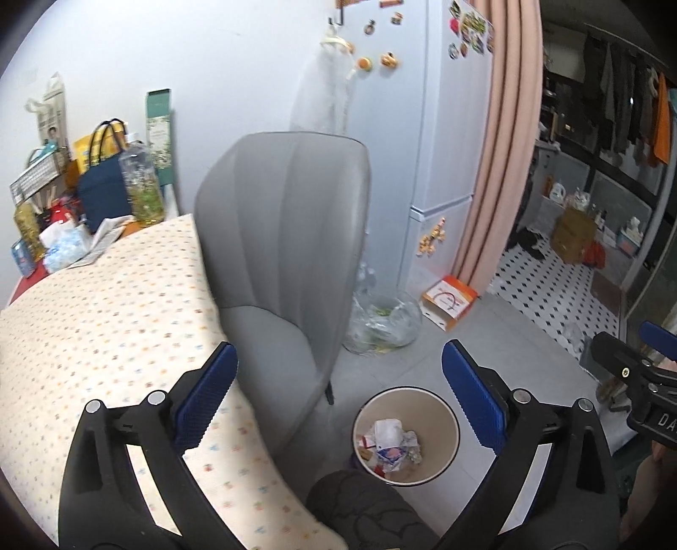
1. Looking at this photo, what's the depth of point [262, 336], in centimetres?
64.4 cm
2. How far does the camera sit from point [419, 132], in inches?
29.8 in
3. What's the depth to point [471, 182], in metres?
1.050 m
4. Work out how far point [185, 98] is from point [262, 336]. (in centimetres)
88.3 cm
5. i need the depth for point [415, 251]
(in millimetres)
1005 mm
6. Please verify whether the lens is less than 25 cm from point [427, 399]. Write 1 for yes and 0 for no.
0
